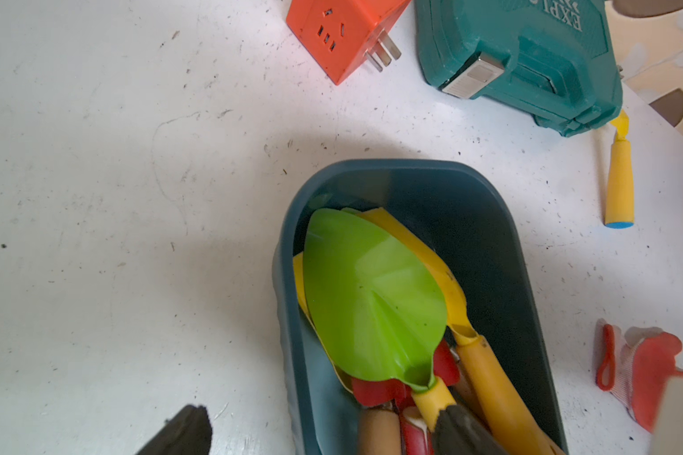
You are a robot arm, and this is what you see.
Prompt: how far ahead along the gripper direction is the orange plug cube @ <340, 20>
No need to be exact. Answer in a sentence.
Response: For the fingertips to be even with the orange plug cube @ <340, 20>, the arm must advance 7 inches.

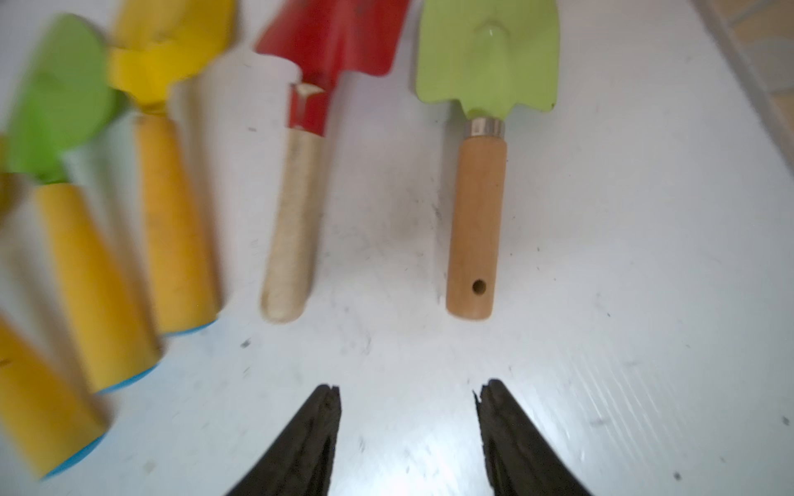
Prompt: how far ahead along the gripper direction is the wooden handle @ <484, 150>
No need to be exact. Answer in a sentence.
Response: For the fingertips to be even with the wooden handle @ <484, 150>, the arm must advance 3 inches.

